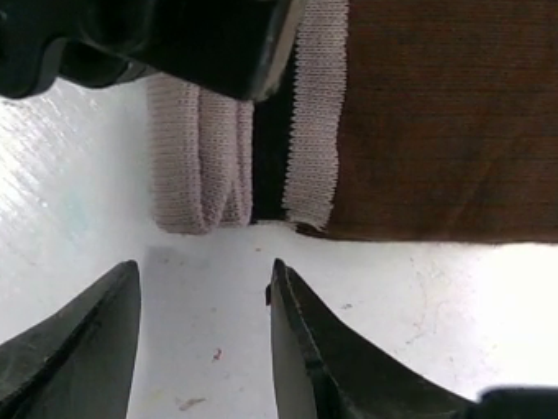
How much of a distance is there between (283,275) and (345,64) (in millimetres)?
56

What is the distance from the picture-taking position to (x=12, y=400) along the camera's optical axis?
0.232 feet

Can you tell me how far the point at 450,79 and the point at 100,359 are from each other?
0.108m

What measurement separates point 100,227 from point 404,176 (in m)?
0.077

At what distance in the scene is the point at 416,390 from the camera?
0.260ft

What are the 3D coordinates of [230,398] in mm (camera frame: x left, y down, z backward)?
(13, 49, -169)

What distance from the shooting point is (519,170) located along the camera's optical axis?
0.169 metres

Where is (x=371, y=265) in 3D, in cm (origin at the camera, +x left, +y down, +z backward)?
(-2.4, 1.5, -17.1)

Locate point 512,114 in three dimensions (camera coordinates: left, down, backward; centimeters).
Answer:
(-5.9, -2.4, -16.7)

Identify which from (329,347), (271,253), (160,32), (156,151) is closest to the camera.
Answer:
(160,32)

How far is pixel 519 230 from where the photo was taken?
0.565 ft

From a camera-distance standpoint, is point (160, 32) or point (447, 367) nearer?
point (160, 32)

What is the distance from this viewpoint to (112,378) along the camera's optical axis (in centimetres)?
11.4

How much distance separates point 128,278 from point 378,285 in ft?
0.229

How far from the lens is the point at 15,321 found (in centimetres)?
15.6

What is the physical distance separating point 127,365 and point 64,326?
1.22 inches

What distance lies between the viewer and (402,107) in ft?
0.529

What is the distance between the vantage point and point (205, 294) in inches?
6.45

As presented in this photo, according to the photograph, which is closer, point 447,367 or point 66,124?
point 66,124

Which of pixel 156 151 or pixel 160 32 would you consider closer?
pixel 160 32

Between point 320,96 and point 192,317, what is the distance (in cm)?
6.4

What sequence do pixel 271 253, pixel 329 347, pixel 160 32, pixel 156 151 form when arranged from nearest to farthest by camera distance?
pixel 160 32 < pixel 329 347 < pixel 156 151 < pixel 271 253

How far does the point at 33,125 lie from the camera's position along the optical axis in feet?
0.489
